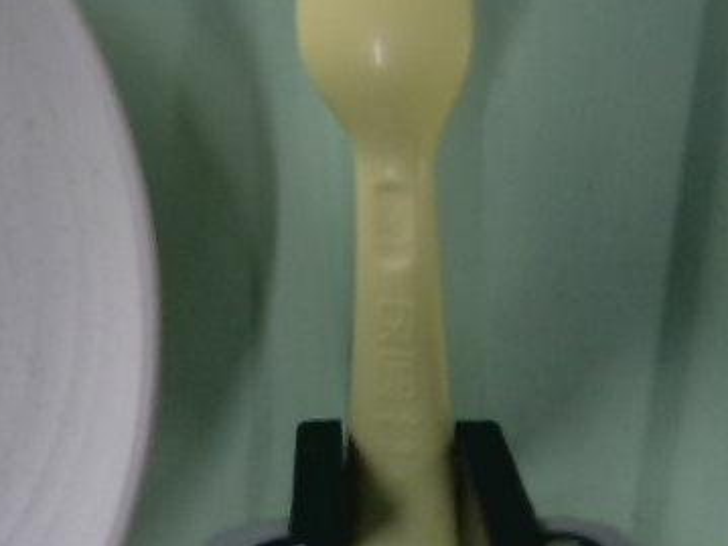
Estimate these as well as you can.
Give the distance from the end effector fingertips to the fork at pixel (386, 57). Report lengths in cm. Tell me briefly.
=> Measured from the fingertips, the fork at pixel (386, 57) is 7.2 cm away.
